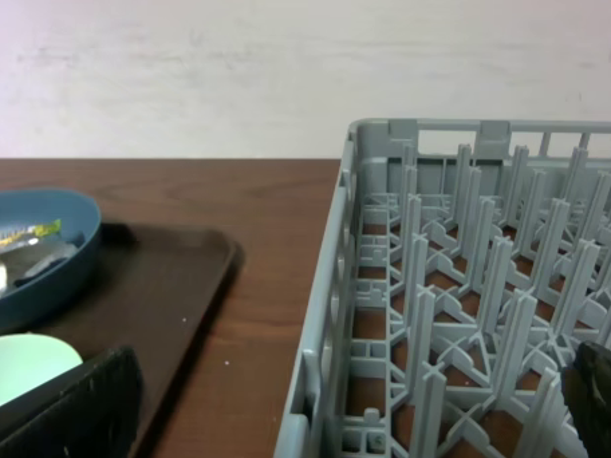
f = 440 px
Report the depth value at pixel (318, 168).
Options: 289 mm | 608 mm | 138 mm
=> 608 mm
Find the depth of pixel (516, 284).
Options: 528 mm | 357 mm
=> 357 mm
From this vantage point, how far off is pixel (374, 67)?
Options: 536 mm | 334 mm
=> 536 mm
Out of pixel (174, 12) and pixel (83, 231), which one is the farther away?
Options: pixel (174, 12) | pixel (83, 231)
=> pixel (174, 12)
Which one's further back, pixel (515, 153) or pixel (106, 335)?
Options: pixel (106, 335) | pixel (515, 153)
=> pixel (515, 153)
